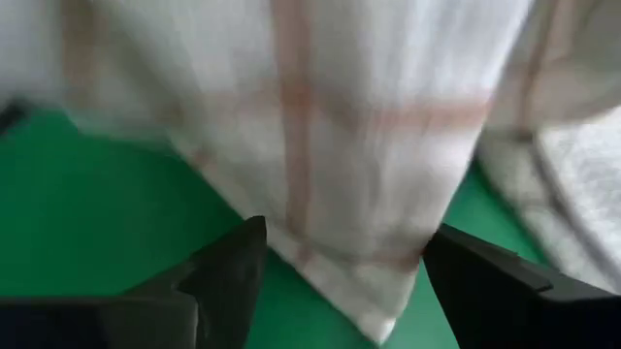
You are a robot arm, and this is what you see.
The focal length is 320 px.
Prompt: Camera-to-pixel [45, 200] range? Reply in plain English.
Response: The camera is separated from pixel [45, 200] by 161 mm.

Prompt: Camera-to-pixel [486, 269] range? Reply in plain English.
Response: The camera is separated from pixel [486, 269] by 68 mm.

Prompt: Camera-to-pixel [213, 124] range? Reply in plain English.
Response: The camera is separated from pixel [213, 124] by 94 mm.

Prompt: Camera-to-pixel [17, 129] range? Reply in plain English.
Response: The camera is separated from pixel [17, 129] by 193 mm.

Prompt: Camera-to-pixel [298, 52] range? Reply in plain English.
Response: The camera is separated from pixel [298, 52] by 75 mm.

